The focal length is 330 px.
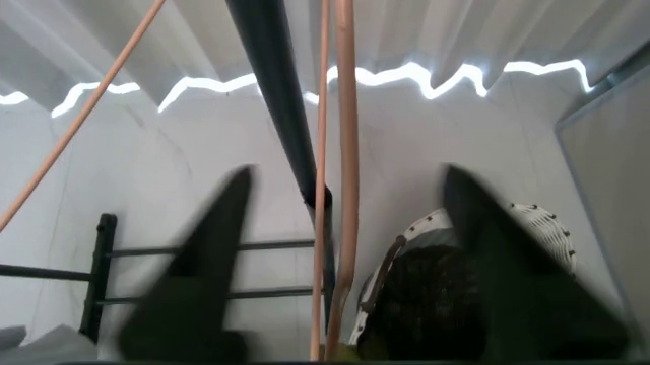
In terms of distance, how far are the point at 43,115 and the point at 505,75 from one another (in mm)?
1695

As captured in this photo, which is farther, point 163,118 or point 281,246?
point 163,118

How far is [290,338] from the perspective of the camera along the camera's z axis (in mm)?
955

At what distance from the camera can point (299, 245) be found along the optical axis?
1025 mm

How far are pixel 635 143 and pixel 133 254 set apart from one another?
4.941 ft

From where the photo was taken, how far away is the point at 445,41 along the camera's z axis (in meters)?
1.016

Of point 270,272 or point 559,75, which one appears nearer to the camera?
point 270,272

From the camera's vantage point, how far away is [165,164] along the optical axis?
44.76 inches

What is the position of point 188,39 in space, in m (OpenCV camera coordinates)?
(-0.410, -0.440, 1.002)

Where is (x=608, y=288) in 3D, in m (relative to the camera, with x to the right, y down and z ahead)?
(0.846, 0.313, 0.964)

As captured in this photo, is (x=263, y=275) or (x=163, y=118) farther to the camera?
(x=163, y=118)

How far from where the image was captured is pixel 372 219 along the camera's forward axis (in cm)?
104.6

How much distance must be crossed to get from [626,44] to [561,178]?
0.469 metres

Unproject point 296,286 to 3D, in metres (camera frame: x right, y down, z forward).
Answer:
(-0.081, 0.313, 0.995)

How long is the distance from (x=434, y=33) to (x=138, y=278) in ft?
3.893

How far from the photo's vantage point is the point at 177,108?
1.198m

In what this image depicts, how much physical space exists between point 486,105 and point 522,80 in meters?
0.172

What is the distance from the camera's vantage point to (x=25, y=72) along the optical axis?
42.18 inches

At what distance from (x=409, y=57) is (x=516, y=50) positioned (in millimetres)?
332

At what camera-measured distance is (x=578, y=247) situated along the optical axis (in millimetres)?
1000

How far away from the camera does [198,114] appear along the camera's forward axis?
1.190m
